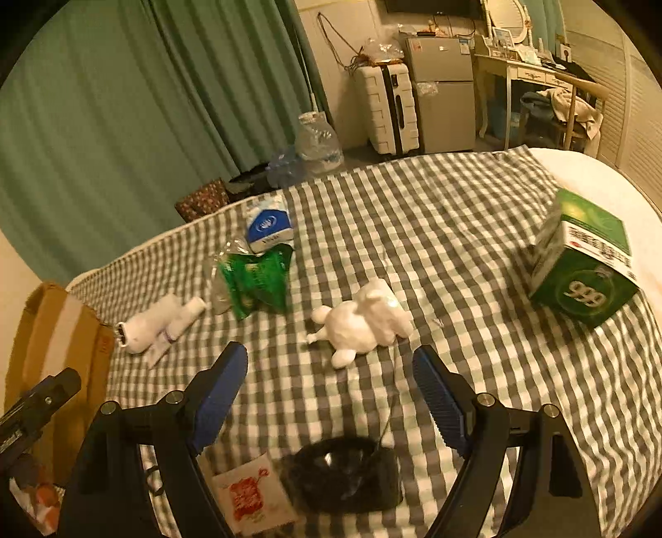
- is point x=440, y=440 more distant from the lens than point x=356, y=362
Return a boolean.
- false
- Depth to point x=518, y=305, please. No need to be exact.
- 7 in
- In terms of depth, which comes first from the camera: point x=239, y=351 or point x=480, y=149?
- point x=239, y=351
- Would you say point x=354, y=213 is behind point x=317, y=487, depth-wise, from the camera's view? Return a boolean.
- true
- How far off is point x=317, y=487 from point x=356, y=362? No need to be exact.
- 4 in
